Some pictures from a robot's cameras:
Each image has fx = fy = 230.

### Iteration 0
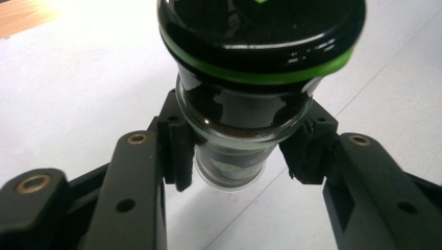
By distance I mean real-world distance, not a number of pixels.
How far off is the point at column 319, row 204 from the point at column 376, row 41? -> Approximately 23.9 centimetres.
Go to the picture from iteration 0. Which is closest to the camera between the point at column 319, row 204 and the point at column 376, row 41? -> The point at column 319, row 204.

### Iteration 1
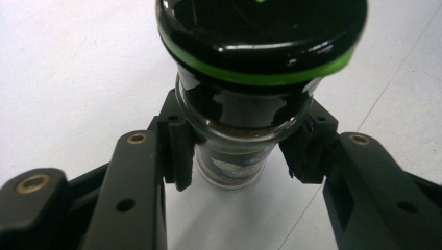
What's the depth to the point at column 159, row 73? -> Approximately 16.9 centimetres.
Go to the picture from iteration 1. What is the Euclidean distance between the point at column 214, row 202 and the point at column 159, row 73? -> Approximately 10.1 centimetres.
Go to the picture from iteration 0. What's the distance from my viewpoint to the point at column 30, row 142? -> Approximately 19.0 centimetres.
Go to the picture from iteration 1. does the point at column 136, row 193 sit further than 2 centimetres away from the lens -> Yes.
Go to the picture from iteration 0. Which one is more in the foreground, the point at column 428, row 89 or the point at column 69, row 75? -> The point at column 69, row 75.
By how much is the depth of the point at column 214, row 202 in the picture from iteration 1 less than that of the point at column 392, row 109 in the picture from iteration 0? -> 11.3 centimetres.
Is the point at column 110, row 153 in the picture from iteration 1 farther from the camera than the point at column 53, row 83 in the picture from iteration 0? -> No.
